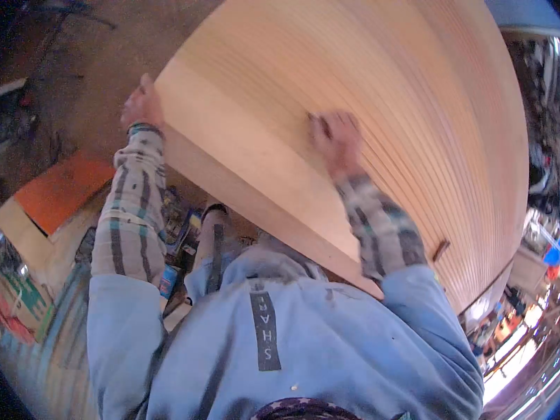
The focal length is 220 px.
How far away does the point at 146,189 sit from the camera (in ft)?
0.849

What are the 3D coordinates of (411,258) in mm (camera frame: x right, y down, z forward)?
(221, 83, 308)

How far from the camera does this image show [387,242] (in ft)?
1.073

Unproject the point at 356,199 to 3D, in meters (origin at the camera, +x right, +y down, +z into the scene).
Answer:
(0.129, -0.018, 0.349)

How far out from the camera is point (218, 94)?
33.3 cm

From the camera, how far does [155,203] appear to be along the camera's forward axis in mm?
277

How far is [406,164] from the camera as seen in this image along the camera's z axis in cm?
44.6

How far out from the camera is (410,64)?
327mm

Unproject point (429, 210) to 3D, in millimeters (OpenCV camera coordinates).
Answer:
(443, 6, 526)

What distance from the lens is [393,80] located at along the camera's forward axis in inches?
13.56

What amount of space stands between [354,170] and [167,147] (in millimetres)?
353

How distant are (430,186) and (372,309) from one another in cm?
43.0

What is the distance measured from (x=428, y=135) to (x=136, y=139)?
0.614 metres

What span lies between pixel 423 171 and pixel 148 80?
652 mm

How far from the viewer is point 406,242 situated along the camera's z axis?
0.319 metres

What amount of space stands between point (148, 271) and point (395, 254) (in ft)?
1.209

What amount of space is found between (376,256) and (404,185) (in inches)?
9.59

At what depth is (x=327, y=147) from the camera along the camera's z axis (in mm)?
357
